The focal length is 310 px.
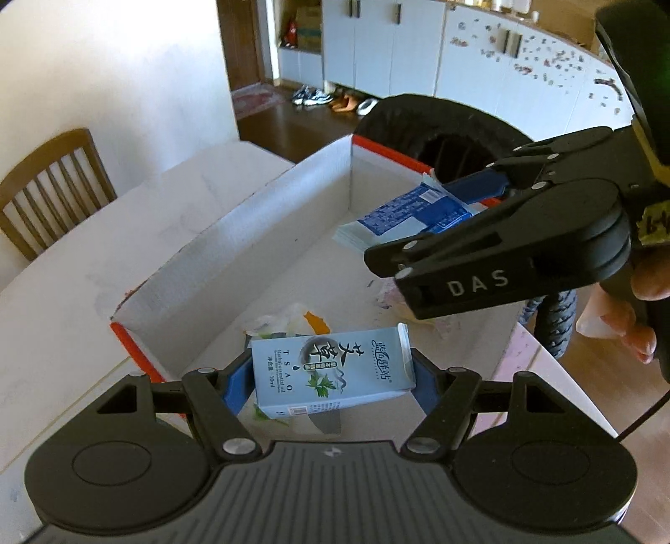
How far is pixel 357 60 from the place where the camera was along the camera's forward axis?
1.806 m

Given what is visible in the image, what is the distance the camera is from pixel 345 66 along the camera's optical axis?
191.4cm

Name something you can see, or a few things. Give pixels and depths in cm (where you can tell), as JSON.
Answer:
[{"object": "red-and-white cardboard box", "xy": [233, 234], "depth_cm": 23.9}, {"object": "light blue carton", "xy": [331, 372], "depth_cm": 11.4}, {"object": "tissue pack", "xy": [411, 213]}]

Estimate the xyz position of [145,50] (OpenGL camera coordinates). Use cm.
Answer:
(-57.8, 71.1, -64.9)

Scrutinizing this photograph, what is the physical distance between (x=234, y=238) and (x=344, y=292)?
11.6cm

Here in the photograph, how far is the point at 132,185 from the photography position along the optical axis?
91.9cm

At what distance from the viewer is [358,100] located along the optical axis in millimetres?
2098

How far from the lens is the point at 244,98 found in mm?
2319

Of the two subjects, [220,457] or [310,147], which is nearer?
[220,457]

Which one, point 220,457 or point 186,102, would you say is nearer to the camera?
point 220,457

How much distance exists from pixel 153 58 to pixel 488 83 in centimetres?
157.2

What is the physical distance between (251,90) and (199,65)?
6.176 feet

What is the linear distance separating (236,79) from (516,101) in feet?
7.364

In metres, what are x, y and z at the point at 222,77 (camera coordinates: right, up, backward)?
(-0.403, 0.748, -0.940)

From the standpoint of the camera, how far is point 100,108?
65.8 cm

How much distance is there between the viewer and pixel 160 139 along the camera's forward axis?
91.0cm

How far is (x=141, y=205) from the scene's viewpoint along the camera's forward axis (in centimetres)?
40.1
